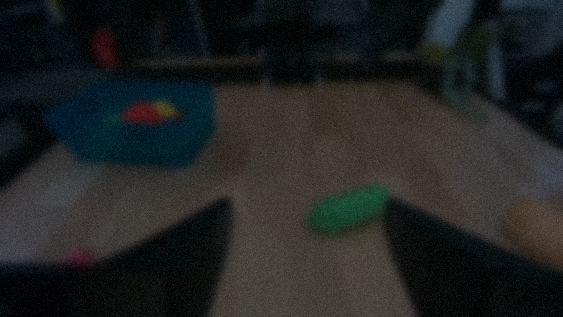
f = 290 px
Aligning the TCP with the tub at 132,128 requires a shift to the left.
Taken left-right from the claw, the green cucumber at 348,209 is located 0.049 m to the right.
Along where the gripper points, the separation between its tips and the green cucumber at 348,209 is 0.137 m.
